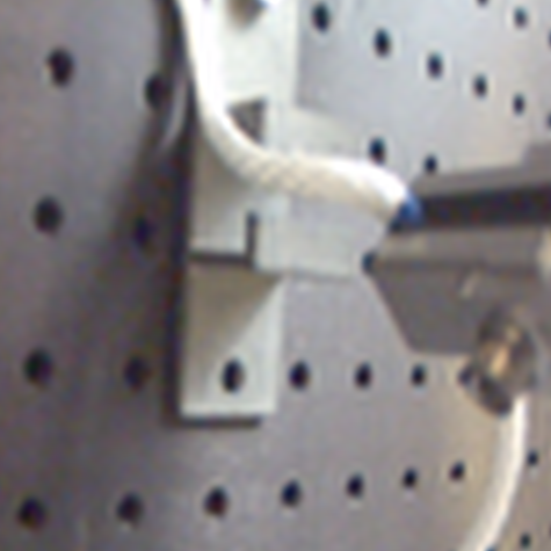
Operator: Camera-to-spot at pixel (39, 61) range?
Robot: It's about 15.7 centimeters away.
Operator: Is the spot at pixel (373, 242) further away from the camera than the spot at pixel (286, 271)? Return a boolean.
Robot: true
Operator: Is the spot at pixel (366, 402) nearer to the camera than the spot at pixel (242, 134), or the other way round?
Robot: The spot at pixel (242, 134), by the look of it.
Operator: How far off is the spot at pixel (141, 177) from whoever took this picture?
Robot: About 17.5 centimeters.
